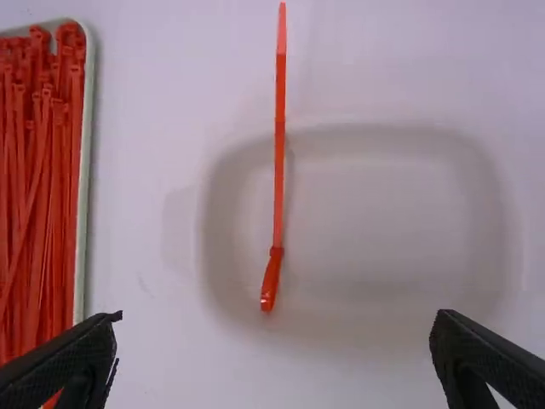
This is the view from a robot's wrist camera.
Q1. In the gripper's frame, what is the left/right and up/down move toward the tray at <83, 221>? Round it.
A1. 17 cm left, then 6 cm down

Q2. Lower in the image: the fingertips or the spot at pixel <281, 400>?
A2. the spot at pixel <281, 400>

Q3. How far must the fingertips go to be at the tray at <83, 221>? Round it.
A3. 25 cm

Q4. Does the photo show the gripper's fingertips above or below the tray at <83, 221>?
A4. below

